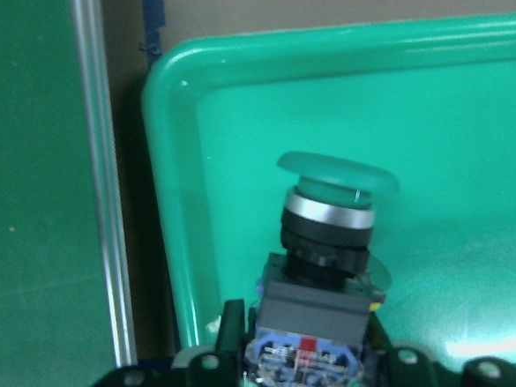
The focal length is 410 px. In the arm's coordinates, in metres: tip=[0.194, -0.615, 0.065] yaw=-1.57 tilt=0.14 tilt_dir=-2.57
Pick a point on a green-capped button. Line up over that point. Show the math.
Green-capped button: at (334, 219)
Where the gripper would land: (277, 252)
Error right in the image: about 0.008 m
Error up in the image: about 0.052 m
Image right, in the arm's axes = (cos(yaw), sin(yaw)) = (cos(-1.57), sin(-1.57)) = (0.001, -1.000)
Image up, in the arm's axes = (-sin(yaw), cos(yaw)) = (1.000, 0.001)
Move = error right * image right + error up * image up = 0.008 * (0.001, -1.000) + 0.052 * (1.000, 0.001) = (0.052, -0.008) m
New position = tip + move = (0.194, -0.615) + (0.052, -0.008) = (0.246, -0.623) m
Length of the move = sqrt(0.052^2 + (-0.008)^2) = 0.053 m
Lined up before the move (within 0.02 m)? 0.053 >= 0.02, so no
